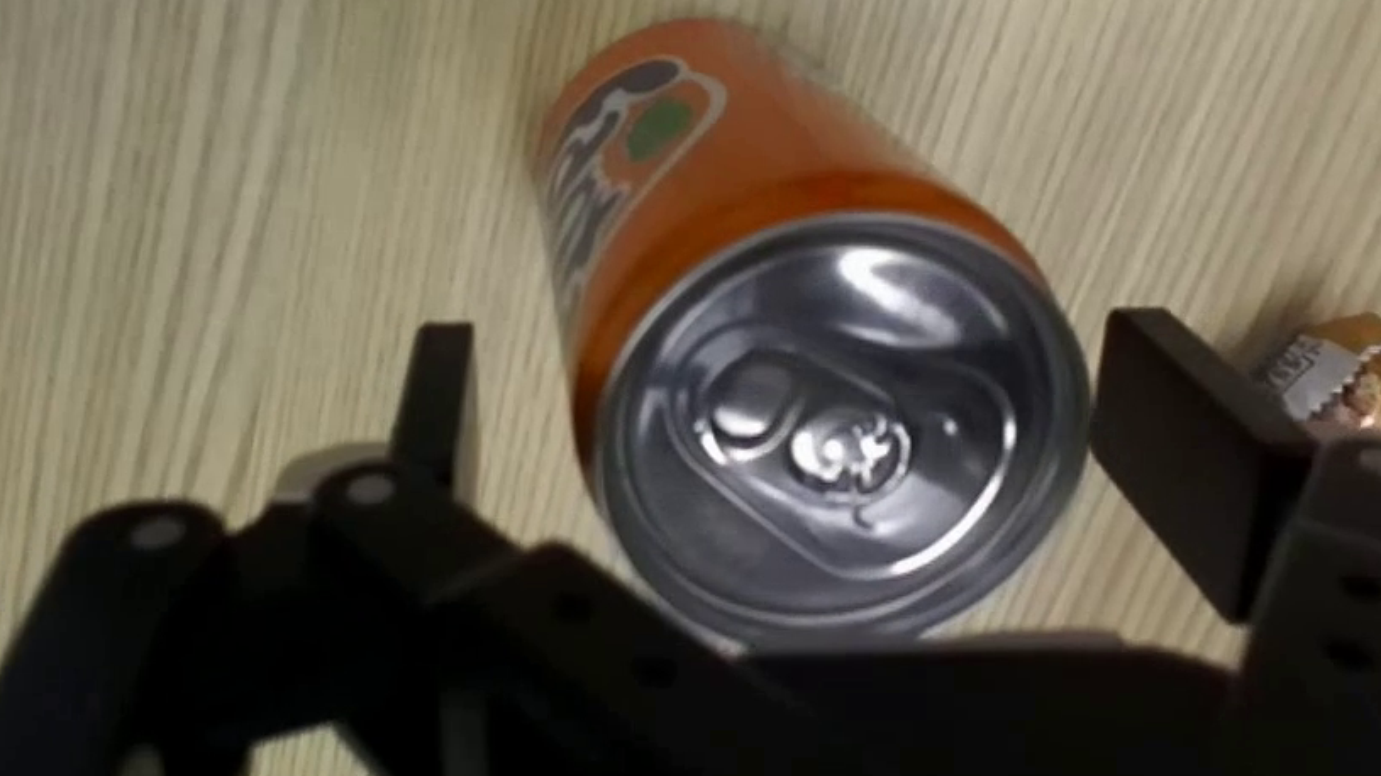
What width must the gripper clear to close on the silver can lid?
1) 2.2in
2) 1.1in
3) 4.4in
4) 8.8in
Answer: 1)
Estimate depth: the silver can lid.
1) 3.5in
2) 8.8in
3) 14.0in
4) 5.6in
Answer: 4)
